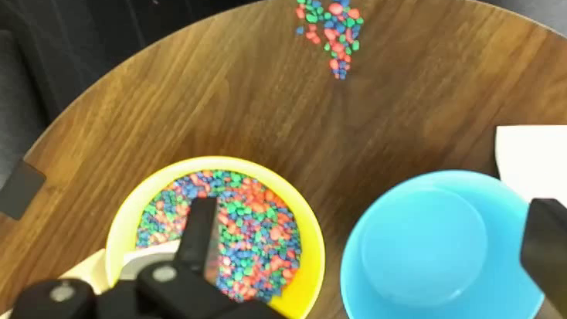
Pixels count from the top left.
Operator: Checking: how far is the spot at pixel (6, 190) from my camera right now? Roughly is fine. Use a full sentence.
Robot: The distance between the lens and the spot at pixel (6, 190) is 0.50 metres.
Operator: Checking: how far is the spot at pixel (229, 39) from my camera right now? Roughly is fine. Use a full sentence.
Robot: The distance between the lens and the spot at pixel (229, 39) is 0.48 metres.
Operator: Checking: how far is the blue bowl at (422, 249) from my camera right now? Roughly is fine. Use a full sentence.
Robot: The distance between the lens and the blue bowl at (422, 249) is 0.53 metres.
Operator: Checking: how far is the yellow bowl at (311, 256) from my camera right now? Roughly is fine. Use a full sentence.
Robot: The distance between the lens and the yellow bowl at (311, 256) is 0.47 metres.
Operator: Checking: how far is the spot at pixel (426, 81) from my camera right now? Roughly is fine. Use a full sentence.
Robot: The distance between the lens and the spot at pixel (426, 81) is 0.50 metres.
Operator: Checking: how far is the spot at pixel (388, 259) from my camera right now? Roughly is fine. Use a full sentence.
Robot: The distance between the lens and the spot at pixel (388, 259) is 0.53 metres.
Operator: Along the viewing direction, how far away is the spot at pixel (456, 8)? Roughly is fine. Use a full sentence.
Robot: The spot at pixel (456, 8) sits 0.49 metres from the camera.
